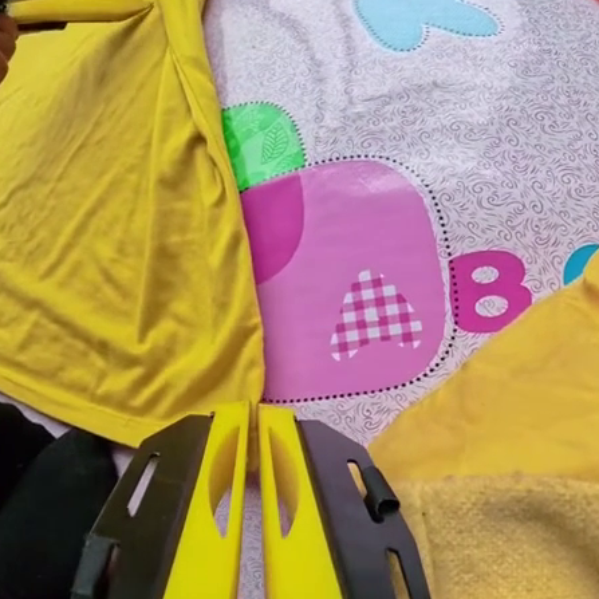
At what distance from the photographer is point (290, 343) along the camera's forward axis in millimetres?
240

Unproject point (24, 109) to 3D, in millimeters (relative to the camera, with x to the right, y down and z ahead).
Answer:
(-351, -287, 406)

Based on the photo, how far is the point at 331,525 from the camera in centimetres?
7.0

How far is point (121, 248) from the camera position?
0.961ft

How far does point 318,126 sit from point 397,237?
0.098 meters

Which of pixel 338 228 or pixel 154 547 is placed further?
pixel 338 228

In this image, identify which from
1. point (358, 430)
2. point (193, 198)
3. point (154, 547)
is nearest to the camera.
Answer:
point (154, 547)

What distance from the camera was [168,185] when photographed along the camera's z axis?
0.286m

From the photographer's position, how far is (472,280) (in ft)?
0.707

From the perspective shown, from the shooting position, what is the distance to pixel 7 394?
31.7 cm

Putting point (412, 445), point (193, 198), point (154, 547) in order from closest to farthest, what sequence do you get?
point (154, 547) → point (412, 445) → point (193, 198)

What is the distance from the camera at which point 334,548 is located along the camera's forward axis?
6.5 cm

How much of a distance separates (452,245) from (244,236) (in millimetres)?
129

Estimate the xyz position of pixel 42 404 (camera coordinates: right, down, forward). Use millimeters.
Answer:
(-241, 87, 290)

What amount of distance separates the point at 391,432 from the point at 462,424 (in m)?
0.043

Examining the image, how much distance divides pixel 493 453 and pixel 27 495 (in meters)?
0.339

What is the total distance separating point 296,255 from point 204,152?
11.3 centimetres

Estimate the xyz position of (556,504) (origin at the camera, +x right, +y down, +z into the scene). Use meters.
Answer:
(0.084, 0.057, 0.092)

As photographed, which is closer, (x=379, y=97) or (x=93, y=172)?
(x=379, y=97)

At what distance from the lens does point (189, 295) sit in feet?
0.864

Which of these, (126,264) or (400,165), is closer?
(400,165)

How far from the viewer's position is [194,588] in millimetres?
51

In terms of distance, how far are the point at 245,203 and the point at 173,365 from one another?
12.6cm
